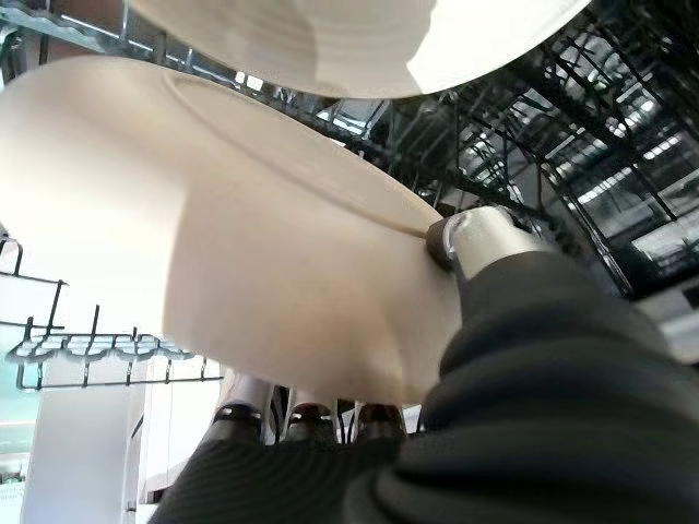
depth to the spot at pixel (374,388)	9 centimetres
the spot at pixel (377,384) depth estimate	9 centimetres
